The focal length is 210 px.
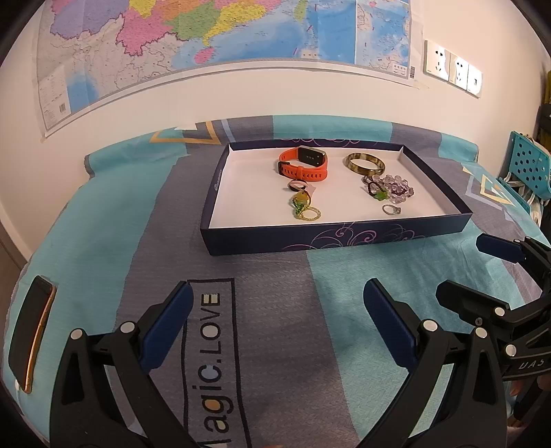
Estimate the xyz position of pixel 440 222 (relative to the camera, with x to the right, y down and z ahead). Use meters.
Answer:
(0.169, 0.001, 0.172)

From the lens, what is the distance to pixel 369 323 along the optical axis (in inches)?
5.15

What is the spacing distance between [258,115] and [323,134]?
0.416 ft

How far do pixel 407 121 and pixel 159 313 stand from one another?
0.532m

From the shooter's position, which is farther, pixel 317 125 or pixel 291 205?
pixel 317 125

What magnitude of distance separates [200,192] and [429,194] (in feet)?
1.039

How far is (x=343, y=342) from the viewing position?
122 mm

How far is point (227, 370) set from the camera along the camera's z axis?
10.8 centimetres

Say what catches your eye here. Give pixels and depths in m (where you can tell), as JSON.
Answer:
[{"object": "small silver ring", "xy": [391, 209]}, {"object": "teal perforated chair", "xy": [527, 165]}, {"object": "orange watch", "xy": [303, 161]}, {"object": "dark blue tray", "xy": [330, 237], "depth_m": 0.173}, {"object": "brown-green bangle", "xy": [364, 163]}, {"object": "dark phone", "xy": [31, 331]}]

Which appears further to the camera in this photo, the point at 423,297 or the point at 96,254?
the point at 96,254

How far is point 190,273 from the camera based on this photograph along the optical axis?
0.540 feet

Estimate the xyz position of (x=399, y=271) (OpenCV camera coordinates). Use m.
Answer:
(0.108, 0.044, 0.162)

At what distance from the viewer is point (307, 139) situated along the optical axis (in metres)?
0.299

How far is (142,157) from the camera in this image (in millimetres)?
350

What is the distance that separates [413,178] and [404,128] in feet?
0.594

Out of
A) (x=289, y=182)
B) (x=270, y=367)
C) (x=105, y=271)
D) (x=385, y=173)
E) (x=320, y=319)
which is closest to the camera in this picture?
(x=270, y=367)

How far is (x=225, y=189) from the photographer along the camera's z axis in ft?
0.827

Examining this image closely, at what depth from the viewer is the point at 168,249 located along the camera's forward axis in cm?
18.3
